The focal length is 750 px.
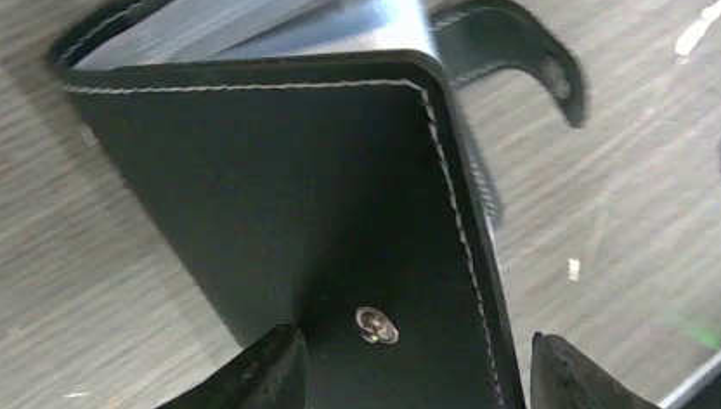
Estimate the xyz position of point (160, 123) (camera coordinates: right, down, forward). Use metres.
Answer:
(-0.034, -0.014, 0.133)

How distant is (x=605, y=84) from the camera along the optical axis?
0.727 feet

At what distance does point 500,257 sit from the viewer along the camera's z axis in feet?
0.733

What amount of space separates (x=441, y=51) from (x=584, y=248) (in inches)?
3.64

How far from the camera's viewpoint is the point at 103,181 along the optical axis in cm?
15.9

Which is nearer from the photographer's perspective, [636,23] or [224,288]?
[224,288]

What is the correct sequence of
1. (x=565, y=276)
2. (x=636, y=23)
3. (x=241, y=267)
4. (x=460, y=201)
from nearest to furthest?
1. (x=460, y=201)
2. (x=241, y=267)
3. (x=636, y=23)
4. (x=565, y=276)

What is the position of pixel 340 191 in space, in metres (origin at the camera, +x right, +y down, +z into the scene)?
(-0.003, -0.002, 0.111)

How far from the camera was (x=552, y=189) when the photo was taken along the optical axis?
0.225 meters

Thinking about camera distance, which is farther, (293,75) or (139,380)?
(139,380)

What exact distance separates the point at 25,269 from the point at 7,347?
1.8 centimetres

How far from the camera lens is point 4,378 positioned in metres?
0.163

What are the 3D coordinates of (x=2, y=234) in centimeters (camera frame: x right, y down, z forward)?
(-7.0, 0.6, 15.3)

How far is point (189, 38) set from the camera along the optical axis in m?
0.158

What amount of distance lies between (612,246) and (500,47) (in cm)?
9.1

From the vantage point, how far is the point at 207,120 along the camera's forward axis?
12.4 cm

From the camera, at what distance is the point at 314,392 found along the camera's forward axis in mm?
154

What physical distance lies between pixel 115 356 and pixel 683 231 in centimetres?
20.0

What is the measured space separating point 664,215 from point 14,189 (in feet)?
0.671

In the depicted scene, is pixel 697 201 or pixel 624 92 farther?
pixel 697 201

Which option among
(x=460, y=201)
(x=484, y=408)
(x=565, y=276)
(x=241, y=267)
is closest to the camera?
(x=460, y=201)

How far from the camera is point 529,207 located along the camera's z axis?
22.3 cm

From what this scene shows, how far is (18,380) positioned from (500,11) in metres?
0.142
